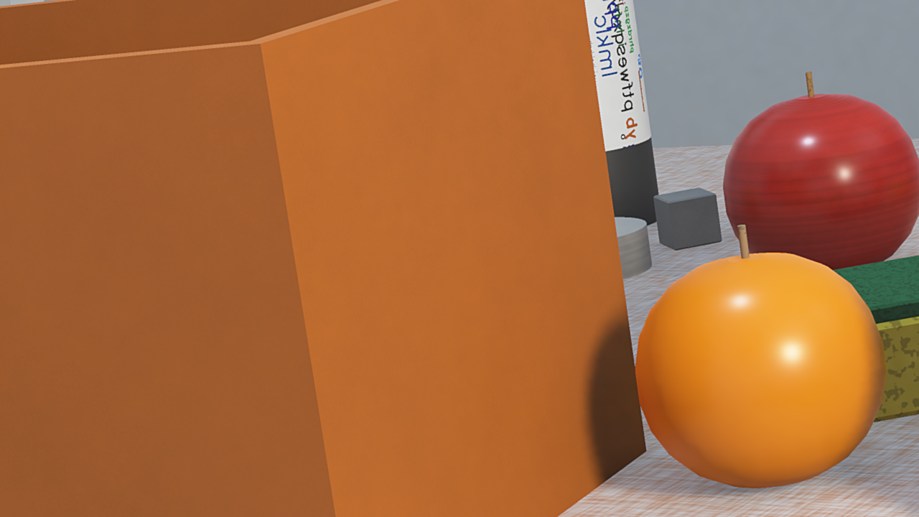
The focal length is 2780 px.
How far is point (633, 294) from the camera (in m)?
1.18
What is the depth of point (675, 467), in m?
0.90
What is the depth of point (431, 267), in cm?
79.8
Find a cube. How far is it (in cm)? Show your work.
Location: (687, 218)
Edges: (684, 190), (691, 247)
Size in pixels = sqrt((691 - 684)**2 + (247 - 190)**2) = 57 px
Real size ~ 2.7 cm
Depth = focal length * real size / size in pixels = 2780 * 2.7 / 57 = 131.7 cm
